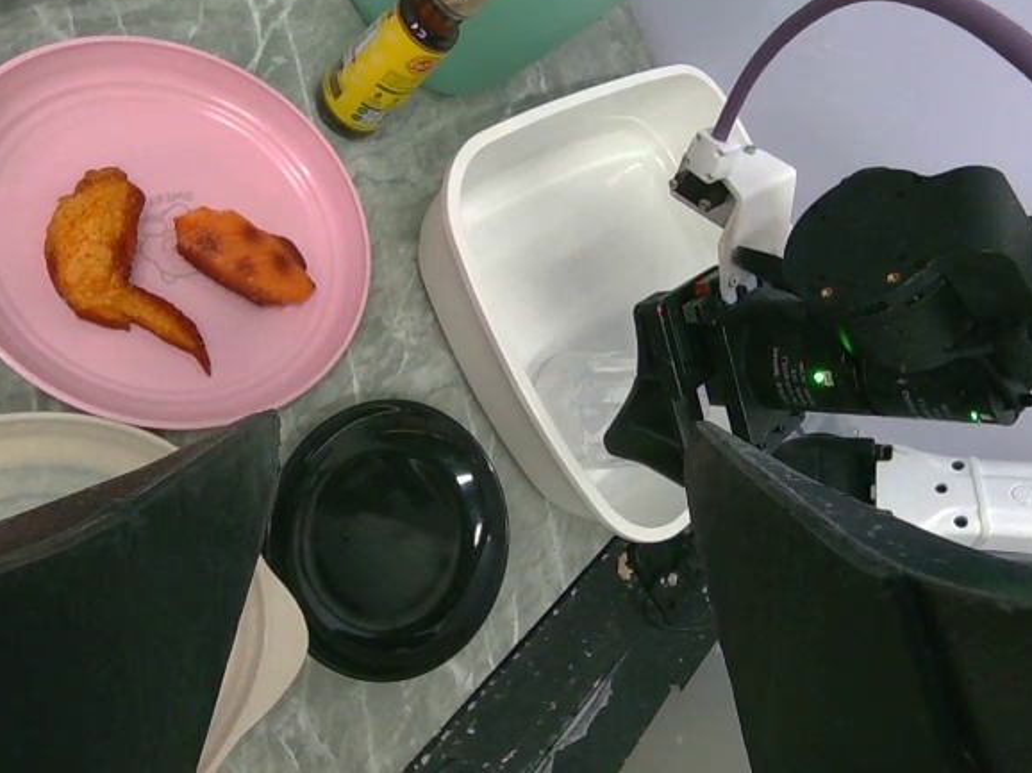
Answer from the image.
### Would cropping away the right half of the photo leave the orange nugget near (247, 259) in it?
yes

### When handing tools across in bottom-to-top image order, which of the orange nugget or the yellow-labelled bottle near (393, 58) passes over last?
the yellow-labelled bottle

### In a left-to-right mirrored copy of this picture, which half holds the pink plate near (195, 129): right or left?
right

